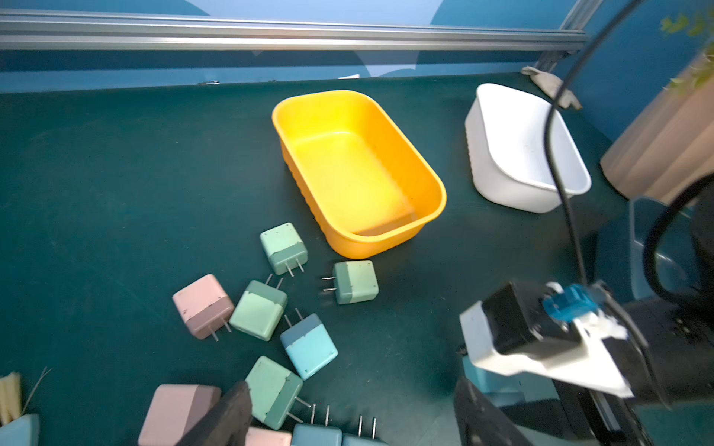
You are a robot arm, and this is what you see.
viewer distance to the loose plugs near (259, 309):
10 inches
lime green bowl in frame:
No
